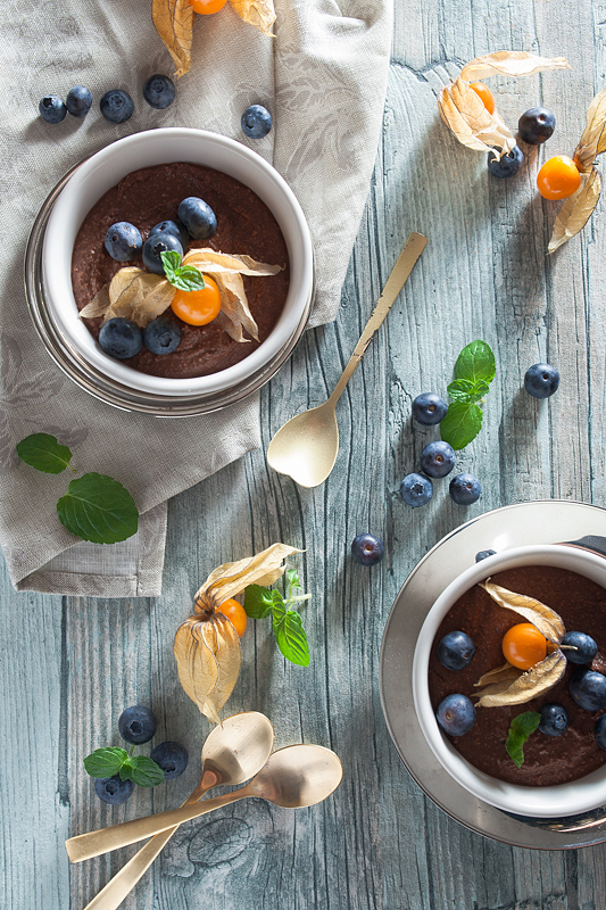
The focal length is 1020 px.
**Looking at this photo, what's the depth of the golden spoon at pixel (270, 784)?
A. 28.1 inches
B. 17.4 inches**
B

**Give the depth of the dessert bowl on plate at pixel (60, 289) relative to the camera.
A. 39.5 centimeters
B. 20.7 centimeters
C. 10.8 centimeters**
A

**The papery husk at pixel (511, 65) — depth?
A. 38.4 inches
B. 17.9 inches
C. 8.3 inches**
B

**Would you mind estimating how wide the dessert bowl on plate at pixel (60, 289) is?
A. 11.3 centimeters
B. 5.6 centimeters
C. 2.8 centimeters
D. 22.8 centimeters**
A

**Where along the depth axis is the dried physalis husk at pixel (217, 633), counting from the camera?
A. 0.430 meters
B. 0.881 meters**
A

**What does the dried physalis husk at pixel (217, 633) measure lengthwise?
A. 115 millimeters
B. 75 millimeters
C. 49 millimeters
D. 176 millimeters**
B

